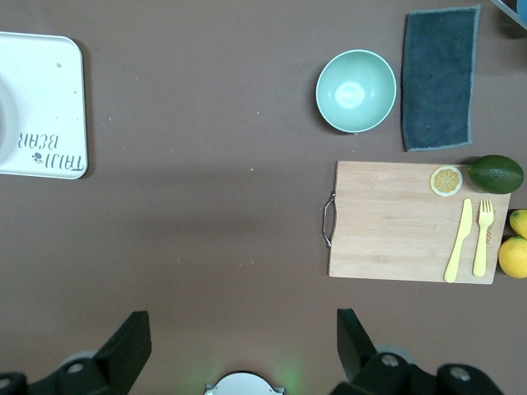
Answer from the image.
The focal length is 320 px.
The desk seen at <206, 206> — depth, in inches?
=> Estimated at 25.3 in.
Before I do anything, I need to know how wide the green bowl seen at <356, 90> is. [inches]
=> It measures about 5.2 in.
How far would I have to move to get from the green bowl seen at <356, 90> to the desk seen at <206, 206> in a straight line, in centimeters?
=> approx 35.9 cm
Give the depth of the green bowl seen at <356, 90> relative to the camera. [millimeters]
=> Close to 573 mm.
